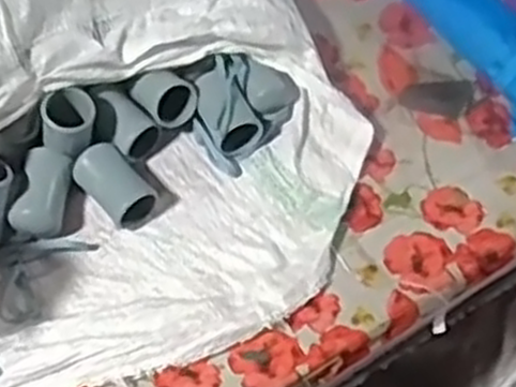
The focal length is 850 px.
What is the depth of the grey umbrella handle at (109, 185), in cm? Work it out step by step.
Endpoints: (82, 152), (147, 219)
Real span ~ 6.8 cm
Span in the image = sqrt((147 - 82)**2 + (219 - 152)**2) = 93 px
Depth = focal length * real span / span in the image = 850 * 6.8 / 93 = 62.2 cm
